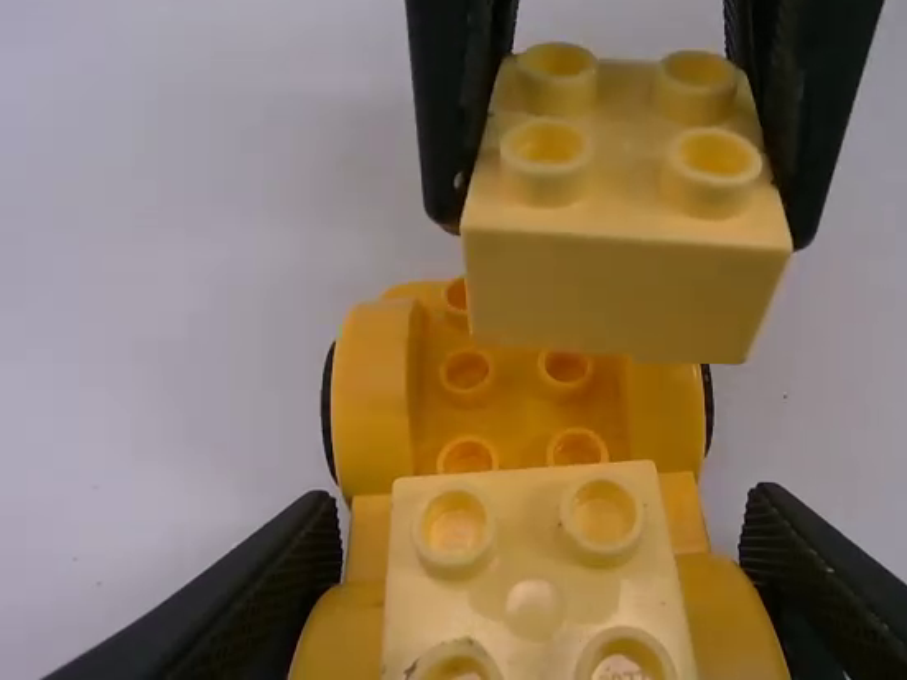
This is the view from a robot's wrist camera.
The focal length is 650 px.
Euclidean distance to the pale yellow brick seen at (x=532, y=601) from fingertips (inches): 1
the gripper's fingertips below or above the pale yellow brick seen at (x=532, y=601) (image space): above
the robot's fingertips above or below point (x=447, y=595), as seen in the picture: above
